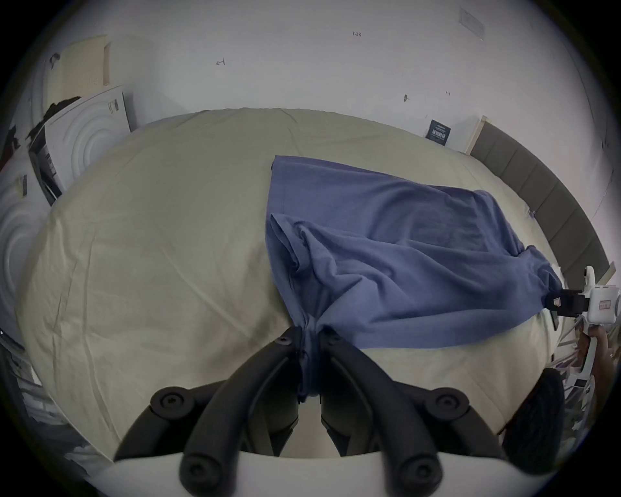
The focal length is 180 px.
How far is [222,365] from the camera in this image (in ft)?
0.37

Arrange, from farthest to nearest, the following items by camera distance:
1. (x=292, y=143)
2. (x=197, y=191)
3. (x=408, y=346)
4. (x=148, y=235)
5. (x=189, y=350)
(x=292, y=143)
(x=197, y=191)
(x=148, y=235)
(x=408, y=346)
(x=189, y=350)

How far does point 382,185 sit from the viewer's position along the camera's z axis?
0.864ft

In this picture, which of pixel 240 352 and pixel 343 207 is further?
pixel 343 207

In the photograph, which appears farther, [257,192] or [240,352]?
[257,192]

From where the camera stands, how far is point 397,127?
2.756ft

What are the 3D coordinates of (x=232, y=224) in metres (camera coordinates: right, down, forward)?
(-0.089, -0.029, 0.196)

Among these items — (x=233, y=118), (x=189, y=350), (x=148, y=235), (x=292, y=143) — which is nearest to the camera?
(x=189, y=350)

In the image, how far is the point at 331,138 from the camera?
0.41 m

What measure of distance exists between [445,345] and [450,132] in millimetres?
1342

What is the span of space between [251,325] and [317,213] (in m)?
0.14

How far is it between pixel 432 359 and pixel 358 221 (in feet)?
0.58

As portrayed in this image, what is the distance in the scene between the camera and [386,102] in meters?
0.73

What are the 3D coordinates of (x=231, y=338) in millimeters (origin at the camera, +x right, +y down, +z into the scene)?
(-64, 72, 128)

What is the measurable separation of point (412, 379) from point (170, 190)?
1.288 ft

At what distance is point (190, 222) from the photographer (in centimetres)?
19.0

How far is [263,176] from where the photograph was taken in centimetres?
26.1

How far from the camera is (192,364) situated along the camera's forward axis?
10.8 cm

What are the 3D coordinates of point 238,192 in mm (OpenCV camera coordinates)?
(-99, -78, 232)

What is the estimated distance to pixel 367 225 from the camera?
212 mm

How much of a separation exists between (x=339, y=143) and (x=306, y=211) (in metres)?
0.28

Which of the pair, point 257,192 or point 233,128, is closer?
point 257,192

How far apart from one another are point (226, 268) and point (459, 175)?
2.272 ft
